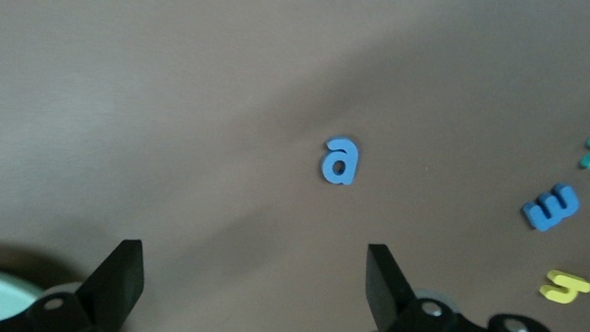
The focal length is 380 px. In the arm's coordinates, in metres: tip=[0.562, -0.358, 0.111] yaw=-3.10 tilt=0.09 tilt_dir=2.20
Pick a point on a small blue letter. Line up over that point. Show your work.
Small blue letter: at (345, 152)
Where the gripper would land: (256, 177)
Offset right in the image ≈ 0.064 m
Offset up in the image ≈ 0.018 m
Image right, in the arm's axes = (cos(yaw), sin(yaw)) = (cos(-3.10), sin(-3.10)) = (-0.999, -0.042)
Image up, in the arm's axes = (-sin(yaw), cos(yaw)) = (0.042, -0.999)
Move = offset right * image right + offset up * image up = 0.064 * (-0.999, -0.042) + 0.018 * (0.042, -0.999) = (-0.063, -0.021) m
Goal = tip + move = (0.562, -0.358) + (-0.063, -0.021) = (0.499, -0.379) m
Distance to move = sqrt((-0.063)^2 + (-0.021)^2) = 0.066 m
Already lined up (within 0.02 m)? 0.066 >= 0.02, so no
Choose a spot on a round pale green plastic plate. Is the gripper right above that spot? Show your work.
Round pale green plastic plate: at (2, 291)
Where the gripper would land: (256, 177)
Offset right in the image ≈ -0.186 m
Offset up in the image ≈ -0.076 m
Image right, in the arm's axes = (cos(yaw), sin(yaw)) = (cos(-3.10), sin(-3.10)) = (-0.999, -0.042)
Image up, in the arm's axes = (-sin(yaw), cos(yaw)) = (0.042, -0.999)
Move = offset right * image right + offset up * image up = -0.186 * (-0.999, -0.042) + (-0.076) * (0.042, -0.999) = (0.183, 0.084) m
Goal = tip + move = (0.562, -0.358) + (0.183, 0.084) = (0.745, -0.274) m
Distance to move = sqrt(0.183^2 + 0.084^2) = 0.201 m
Lined up (within 0.02 m)? 0.201 >= 0.02, so no
